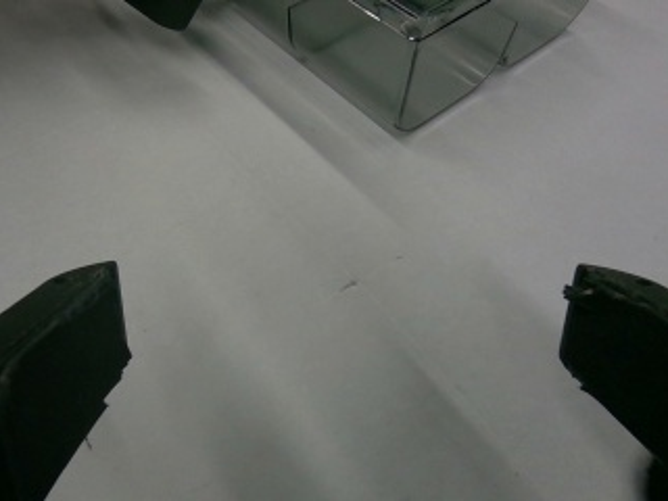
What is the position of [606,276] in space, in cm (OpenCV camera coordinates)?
(4.9, 0.5, 8.6)

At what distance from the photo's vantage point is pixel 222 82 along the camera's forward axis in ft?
0.622

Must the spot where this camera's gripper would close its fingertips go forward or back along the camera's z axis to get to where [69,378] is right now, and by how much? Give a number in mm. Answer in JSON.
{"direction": "back", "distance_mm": 47}

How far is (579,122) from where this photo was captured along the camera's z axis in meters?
0.185

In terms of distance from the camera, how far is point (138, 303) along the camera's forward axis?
0.137 meters

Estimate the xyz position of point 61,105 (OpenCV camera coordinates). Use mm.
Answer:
(-113, -60, 179)

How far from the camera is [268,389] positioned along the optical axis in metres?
0.126

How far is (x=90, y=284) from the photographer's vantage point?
74 mm

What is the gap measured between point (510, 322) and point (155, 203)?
0.123 m

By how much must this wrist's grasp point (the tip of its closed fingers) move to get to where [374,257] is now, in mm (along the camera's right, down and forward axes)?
(12, -4, 37)

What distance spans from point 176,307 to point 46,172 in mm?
78

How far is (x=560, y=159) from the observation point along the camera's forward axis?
17.5 cm

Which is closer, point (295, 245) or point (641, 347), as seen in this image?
point (641, 347)

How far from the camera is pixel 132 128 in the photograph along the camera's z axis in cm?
17.4

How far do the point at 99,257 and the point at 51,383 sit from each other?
0.305ft

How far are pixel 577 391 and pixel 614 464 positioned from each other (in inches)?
0.75

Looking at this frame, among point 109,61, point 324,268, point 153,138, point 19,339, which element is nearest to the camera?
point 19,339

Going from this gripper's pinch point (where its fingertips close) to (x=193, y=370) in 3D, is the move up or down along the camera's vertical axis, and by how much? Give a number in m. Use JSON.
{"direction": "down", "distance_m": 0.028}

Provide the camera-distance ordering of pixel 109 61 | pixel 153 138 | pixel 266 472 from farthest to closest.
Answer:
pixel 109 61
pixel 153 138
pixel 266 472

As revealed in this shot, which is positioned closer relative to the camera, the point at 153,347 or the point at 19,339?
the point at 19,339

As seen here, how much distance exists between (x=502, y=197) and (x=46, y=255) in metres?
0.157

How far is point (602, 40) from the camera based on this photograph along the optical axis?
8.38 inches

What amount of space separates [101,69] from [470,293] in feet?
0.582

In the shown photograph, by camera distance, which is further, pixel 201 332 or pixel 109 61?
pixel 109 61

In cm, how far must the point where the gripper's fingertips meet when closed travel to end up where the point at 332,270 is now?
3.4

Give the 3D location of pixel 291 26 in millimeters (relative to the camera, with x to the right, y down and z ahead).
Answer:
(-18, -91, 182)

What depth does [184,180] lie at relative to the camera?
16.2 centimetres
